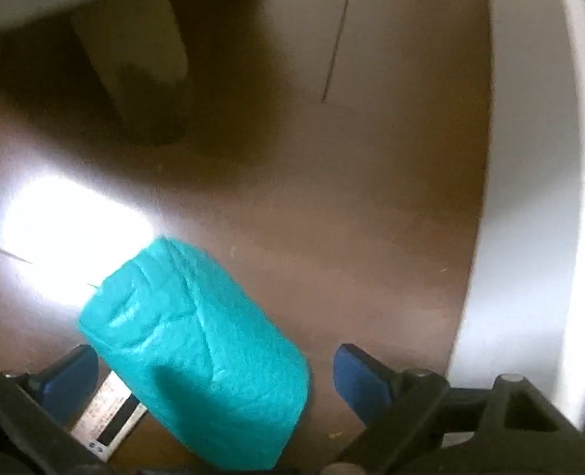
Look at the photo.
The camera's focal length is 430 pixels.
distance from camera to the spot at pixel (394, 384)? Tell me briefly.
Seen from the camera, the spot at pixel (394, 384) lies at a depth of 3.9 inches.
Has the spot at pixel (256, 64) got more than 20 inches of space between it and the camera?
no
What is the depth value of the spot at pixel (379, 276)? Tell me briefly.
The spot at pixel (379, 276) has a depth from the camera of 9.6 inches.
